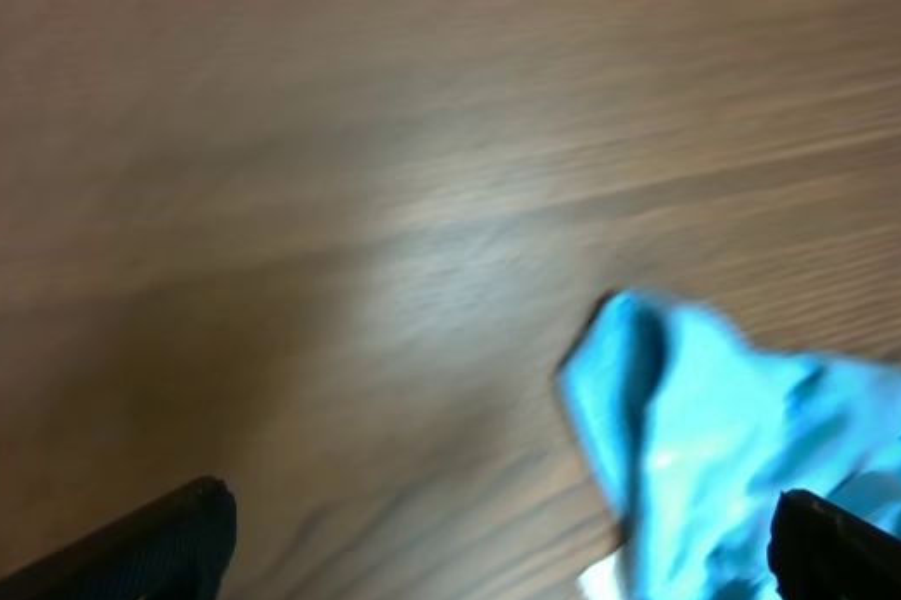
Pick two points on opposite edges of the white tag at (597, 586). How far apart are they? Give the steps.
Physical span ≈ 1.9 cm
Opposite edges: (581, 589), (625, 583)
Span in pixels = √((625 − 581)² + (589 − 583)²) = 44 px
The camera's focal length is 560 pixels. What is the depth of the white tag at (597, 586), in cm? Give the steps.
Depth = focal length × physical span ÷ span in pixels = 560 × 1.9 ÷ 44 = 24.2 cm
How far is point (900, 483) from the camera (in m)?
0.240
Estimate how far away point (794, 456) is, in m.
0.227
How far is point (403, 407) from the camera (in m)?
0.205
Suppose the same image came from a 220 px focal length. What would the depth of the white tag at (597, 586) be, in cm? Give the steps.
Depth = focal length × physical span ÷ span in pixels = 220 × 1.9 ÷ 44 = 9.5 cm
